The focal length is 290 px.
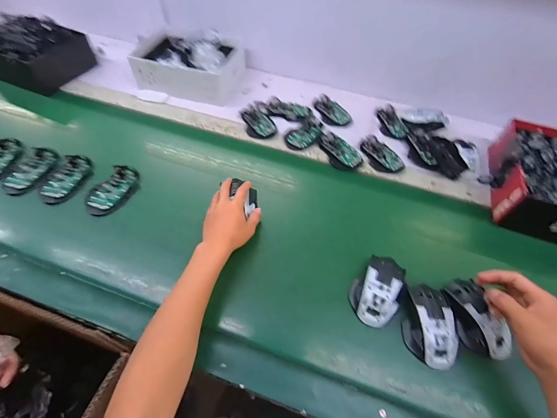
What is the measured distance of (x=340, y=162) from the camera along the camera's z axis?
2.133 feet

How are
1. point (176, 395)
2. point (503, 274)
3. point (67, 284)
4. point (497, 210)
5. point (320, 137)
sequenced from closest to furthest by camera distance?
point (176, 395), point (503, 274), point (67, 284), point (497, 210), point (320, 137)

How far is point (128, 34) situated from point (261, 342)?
4.402 feet

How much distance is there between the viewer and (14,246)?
516 millimetres

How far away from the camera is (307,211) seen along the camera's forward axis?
25.55 inches

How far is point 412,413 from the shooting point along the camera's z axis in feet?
1.266

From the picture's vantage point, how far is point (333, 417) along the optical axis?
0.379 meters

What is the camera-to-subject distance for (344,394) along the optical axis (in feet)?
1.297

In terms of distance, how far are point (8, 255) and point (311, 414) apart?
554 mm

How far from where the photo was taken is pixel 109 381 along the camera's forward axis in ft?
1.084

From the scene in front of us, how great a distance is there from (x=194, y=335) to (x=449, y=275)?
0.489 metres

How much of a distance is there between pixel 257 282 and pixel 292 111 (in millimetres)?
424

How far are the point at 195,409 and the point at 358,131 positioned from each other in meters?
0.945

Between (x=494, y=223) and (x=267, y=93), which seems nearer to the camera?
(x=494, y=223)

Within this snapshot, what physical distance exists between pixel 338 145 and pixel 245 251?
312 mm

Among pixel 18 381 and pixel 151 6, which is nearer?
pixel 18 381

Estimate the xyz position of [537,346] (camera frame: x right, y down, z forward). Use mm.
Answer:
(308, 163, 348)

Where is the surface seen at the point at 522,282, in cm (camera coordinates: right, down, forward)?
(32.2, 9.6, 38.7)

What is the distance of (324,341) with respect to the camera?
2.070 feet

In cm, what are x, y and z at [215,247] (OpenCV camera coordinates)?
(-9.4, 5.7, 43.9)

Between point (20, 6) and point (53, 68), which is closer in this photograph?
point (53, 68)

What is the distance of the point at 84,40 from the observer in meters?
0.787

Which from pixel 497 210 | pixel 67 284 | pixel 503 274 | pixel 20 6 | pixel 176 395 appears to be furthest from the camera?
pixel 20 6
